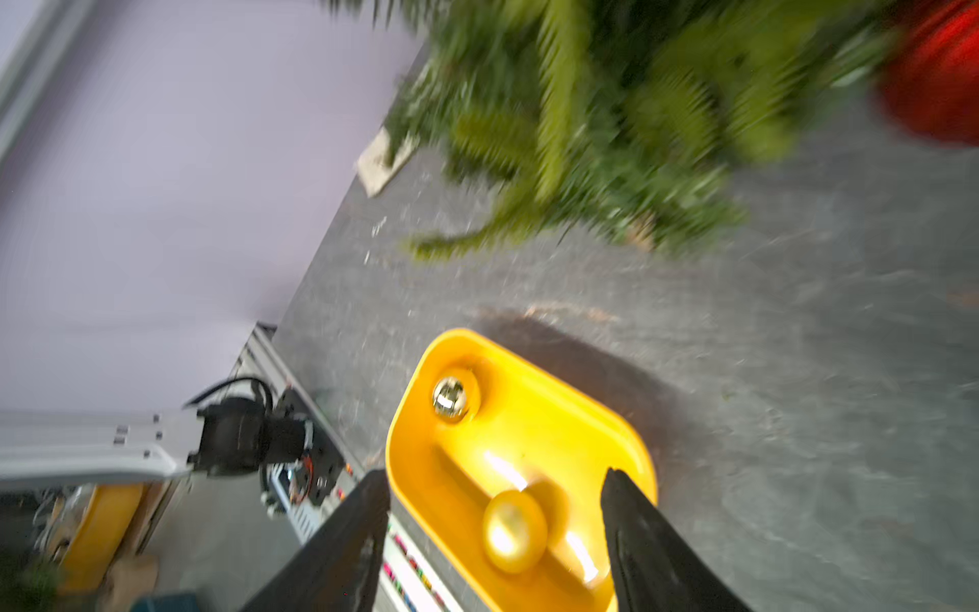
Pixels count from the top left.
how far is the shiny ornament at [449, 393] in front of gripper along the direction its pointing
Use cm.
Answer: Only counting the approach direction, the shiny ornament at [449, 393] is forward of the fingertip plane by 21.5 cm.
Sideways move to line up with the shiny ornament at [449, 393], please. Use cm.
Answer: I need to move sideways to line up with the shiny ornament at [449, 393], and the move is 4.6 cm to the left.
